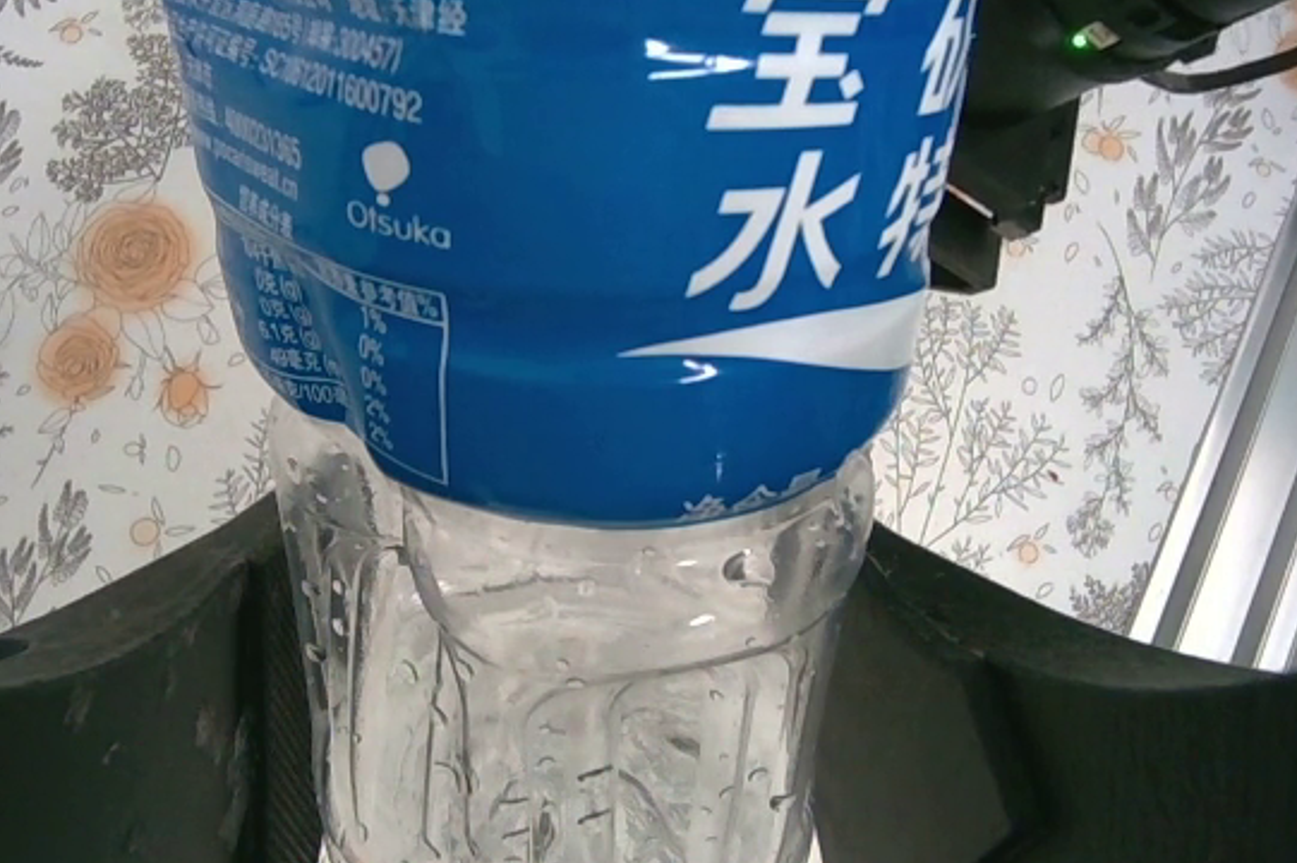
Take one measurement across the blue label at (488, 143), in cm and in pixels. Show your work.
True size ≈ 5.7 cm
Edges: (192, 109), (940, 196)
Size in pixels = √((940 − 192)² + (196 − 109)²) = 753 px
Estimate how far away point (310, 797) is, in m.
0.116
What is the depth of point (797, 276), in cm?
6.3
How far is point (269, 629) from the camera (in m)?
0.103
